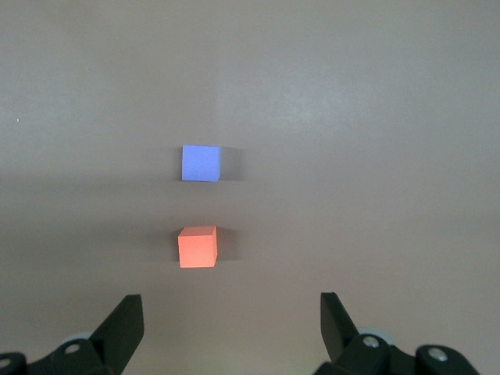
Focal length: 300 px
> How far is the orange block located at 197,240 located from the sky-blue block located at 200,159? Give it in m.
0.143 m.
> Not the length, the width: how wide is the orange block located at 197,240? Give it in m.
0.066 m.
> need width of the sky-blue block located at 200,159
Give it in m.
0.064 m.
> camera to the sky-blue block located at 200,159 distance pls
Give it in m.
0.512 m.
